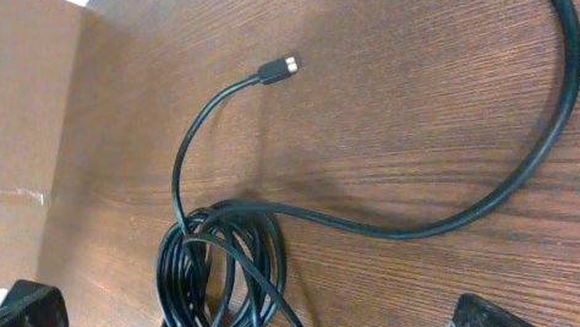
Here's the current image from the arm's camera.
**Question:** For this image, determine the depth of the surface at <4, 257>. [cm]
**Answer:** 70.8

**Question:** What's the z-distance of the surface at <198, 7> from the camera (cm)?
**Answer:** 41.7

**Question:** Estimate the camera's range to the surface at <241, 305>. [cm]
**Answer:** 27.9

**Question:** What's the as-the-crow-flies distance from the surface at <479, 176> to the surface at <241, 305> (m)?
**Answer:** 0.180

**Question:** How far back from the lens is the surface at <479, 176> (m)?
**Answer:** 0.182

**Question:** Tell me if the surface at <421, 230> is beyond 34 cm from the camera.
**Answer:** No

